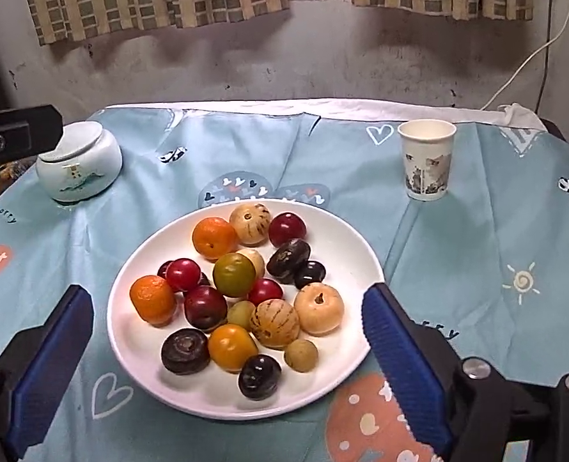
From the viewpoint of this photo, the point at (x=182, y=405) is twenty-six centimetres away.
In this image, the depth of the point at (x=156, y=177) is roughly fifty-four centimetres.
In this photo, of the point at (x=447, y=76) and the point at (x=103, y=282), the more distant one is the point at (x=447, y=76).
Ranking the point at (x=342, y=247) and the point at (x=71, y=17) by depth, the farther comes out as the point at (x=71, y=17).
